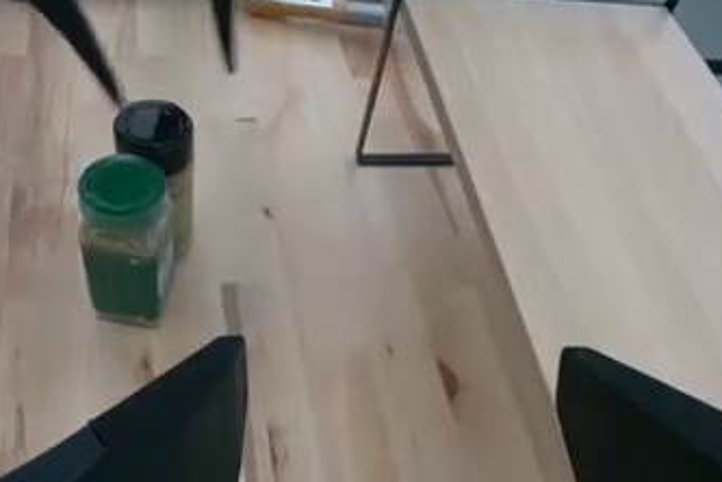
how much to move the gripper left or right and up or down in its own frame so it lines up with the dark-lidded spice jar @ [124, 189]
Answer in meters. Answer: 0.122 to the left and 0.041 down
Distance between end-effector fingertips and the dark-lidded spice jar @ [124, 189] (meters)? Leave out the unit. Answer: 0.286
